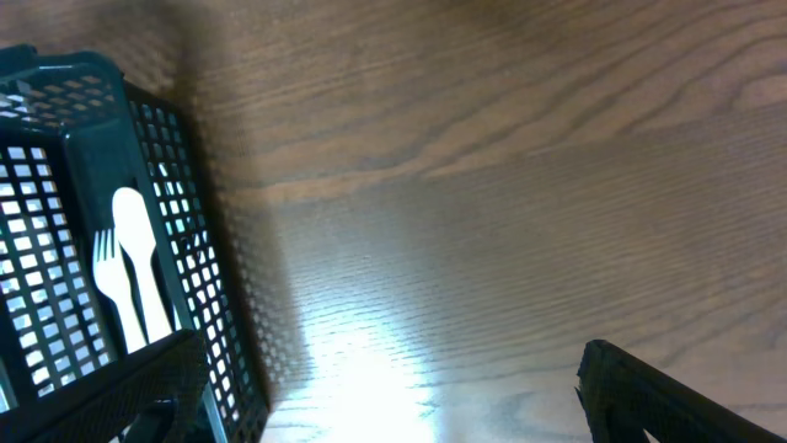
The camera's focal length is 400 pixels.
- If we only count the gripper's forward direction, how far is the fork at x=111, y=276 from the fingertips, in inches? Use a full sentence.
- Moving straight along its axis, the tool tip reaches the level of the fork at x=111, y=276 after 7.4 inches.
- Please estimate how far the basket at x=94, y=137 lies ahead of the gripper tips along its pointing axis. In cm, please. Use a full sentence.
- The remaining forward travel before the fingers are even with the basket at x=94, y=137 is 22.7 centimetres.
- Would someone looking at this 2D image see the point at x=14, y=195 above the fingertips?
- Yes.
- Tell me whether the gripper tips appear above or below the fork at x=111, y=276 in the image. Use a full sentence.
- The gripper tips appear below the fork at x=111, y=276 in the image.
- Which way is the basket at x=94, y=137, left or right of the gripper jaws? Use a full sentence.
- Aligning the TCP with the basket at x=94, y=137 requires a shift to the left.
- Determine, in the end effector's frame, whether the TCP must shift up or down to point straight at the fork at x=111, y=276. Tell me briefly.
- It's down.
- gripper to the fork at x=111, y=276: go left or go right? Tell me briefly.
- The fork at x=111, y=276 is positioned to the gripper's left.
